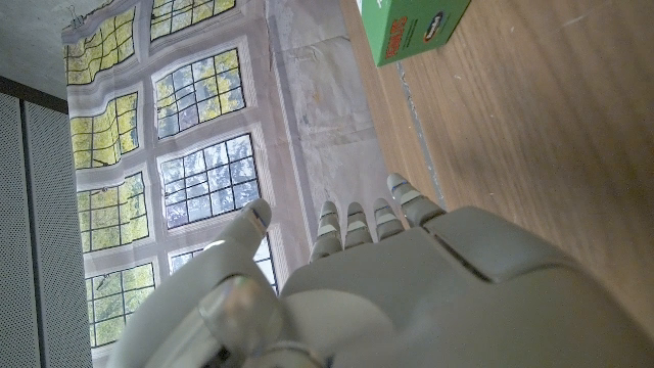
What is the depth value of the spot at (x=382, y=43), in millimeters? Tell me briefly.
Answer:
Close to 151 millimeters.
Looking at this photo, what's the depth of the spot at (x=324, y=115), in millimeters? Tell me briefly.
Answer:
Looks like 554 millimeters.
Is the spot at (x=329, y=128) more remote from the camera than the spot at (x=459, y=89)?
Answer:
yep
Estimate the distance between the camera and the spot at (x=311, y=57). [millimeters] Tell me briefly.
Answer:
Close to 575 millimeters.
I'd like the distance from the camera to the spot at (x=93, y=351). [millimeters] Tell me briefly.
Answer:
Maybe 623 millimeters.
